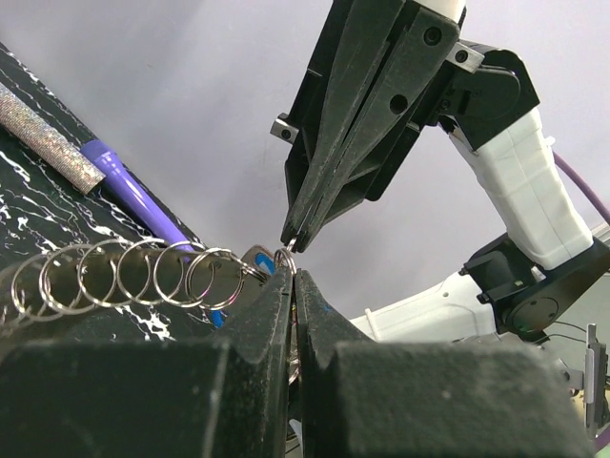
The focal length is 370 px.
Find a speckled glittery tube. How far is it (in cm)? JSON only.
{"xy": [17, 118], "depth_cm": 47.9}
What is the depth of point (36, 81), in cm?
62.2
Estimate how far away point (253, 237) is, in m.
0.707
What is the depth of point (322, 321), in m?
0.091
